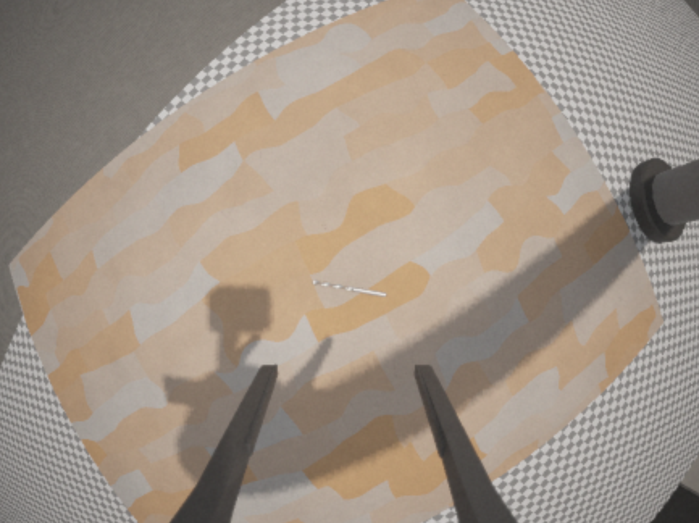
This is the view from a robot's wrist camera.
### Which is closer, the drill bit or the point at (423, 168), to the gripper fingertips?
the drill bit

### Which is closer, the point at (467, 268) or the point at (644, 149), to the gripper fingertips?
the point at (467, 268)

